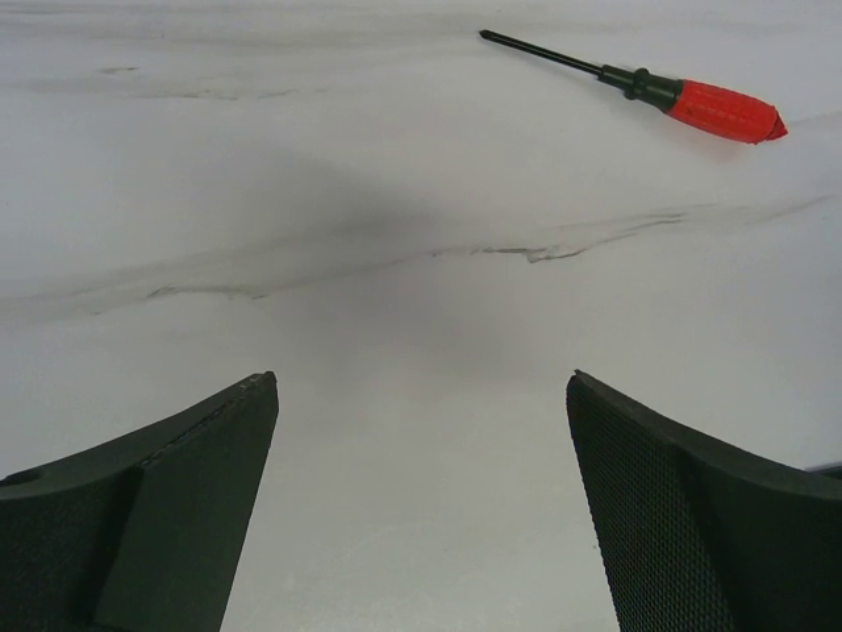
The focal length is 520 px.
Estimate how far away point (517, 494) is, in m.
0.236
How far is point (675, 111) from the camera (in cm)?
27.6
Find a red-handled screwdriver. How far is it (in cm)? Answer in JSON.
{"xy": [732, 115], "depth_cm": 27.4}
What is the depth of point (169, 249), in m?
0.227
